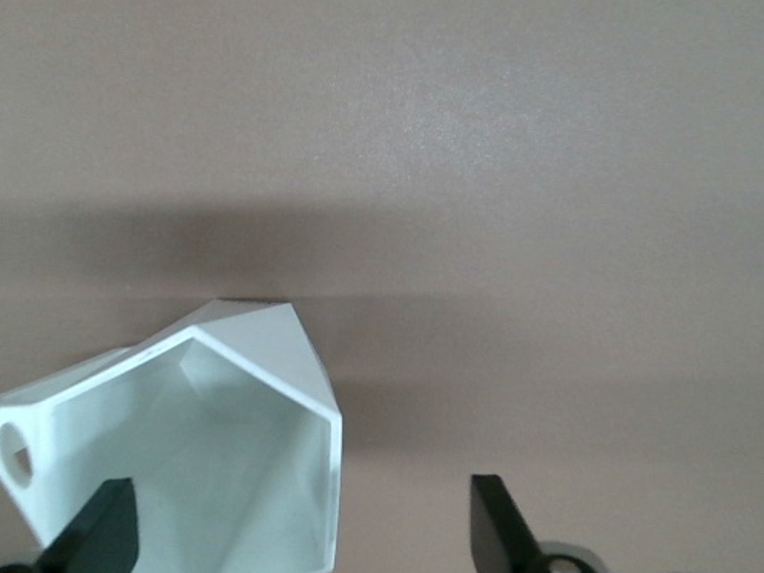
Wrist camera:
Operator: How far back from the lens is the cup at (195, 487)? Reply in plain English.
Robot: The camera is 8.2 inches from the cup at (195, 487).
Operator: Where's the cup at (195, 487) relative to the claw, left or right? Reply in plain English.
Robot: Left, I think.
